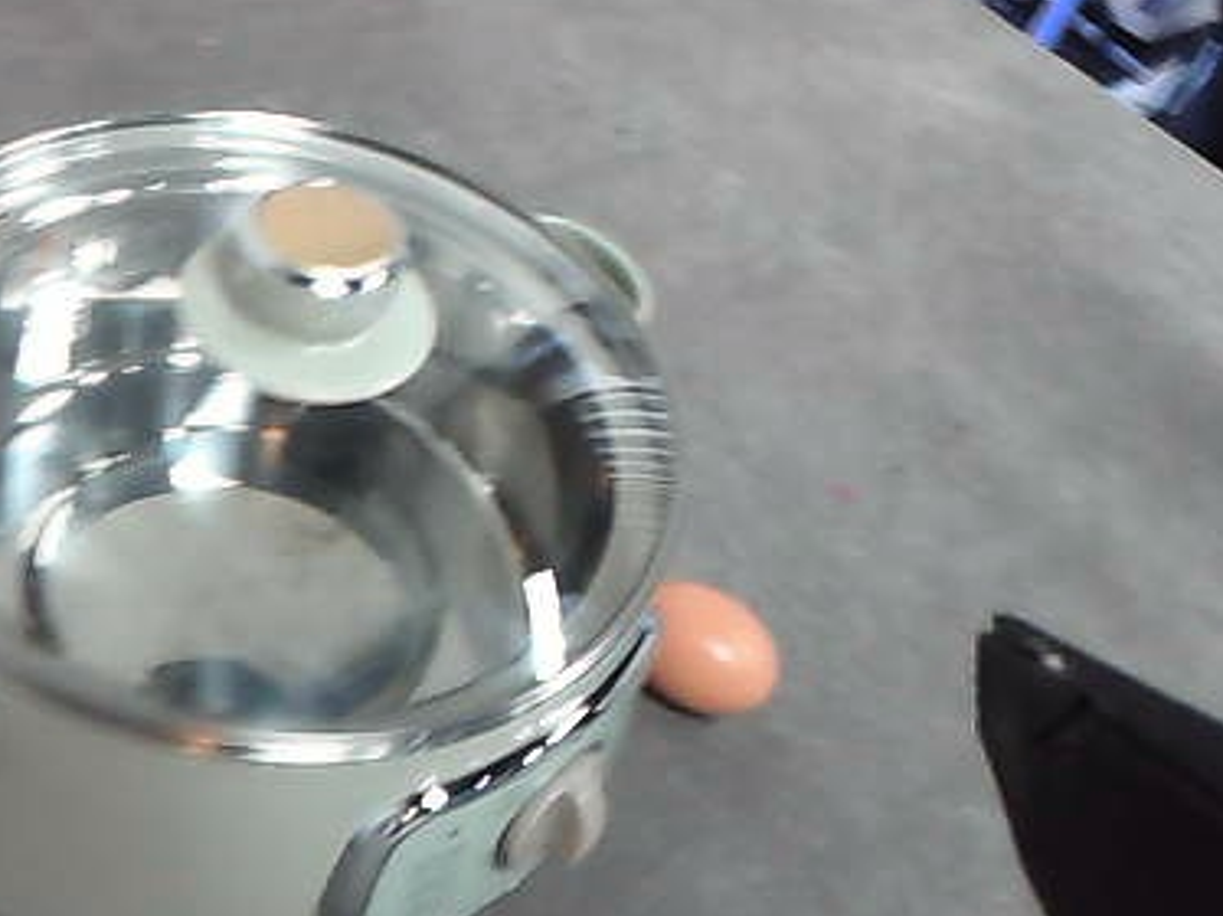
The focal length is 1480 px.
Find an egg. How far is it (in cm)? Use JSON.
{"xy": [714, 659], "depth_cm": 52.2}
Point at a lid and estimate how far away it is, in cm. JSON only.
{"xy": [220, 413], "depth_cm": 52.4}
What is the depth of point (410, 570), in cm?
51.5
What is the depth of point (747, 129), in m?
0.840
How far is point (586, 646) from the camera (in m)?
0.390
